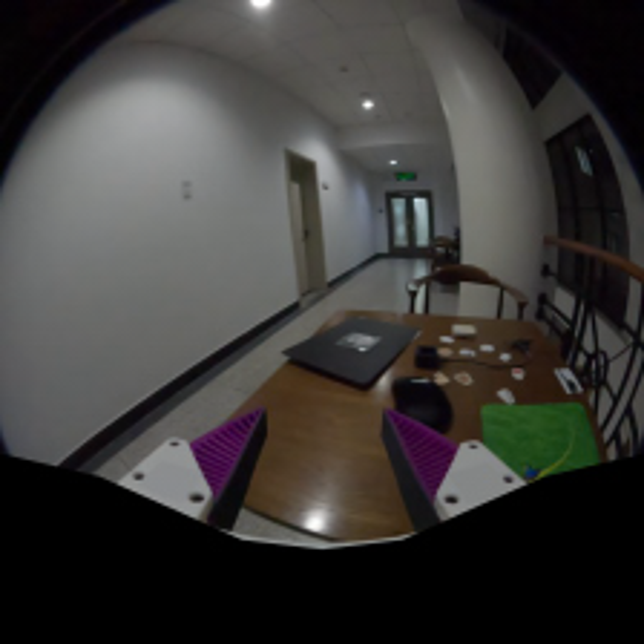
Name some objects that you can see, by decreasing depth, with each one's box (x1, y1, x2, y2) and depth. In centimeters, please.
- glass double door: [388, 193, 434, 256]; 610.1 cm
- wooden chair: [428, 236, 457, 273]; 446.6 cm
- wooden chair: [408, 264, 529, 319]; 120.6 cm
- black laptop: [285, 316, 420, 388]; 56.9 cm
- black power adapter: [414, 345, 443, 371]; 48.2 cm
- small white card: [497, 388, 515, 405]; 35.3 cm
- black computer mouse: [391, 377, 454, 434]; 35.2 cm

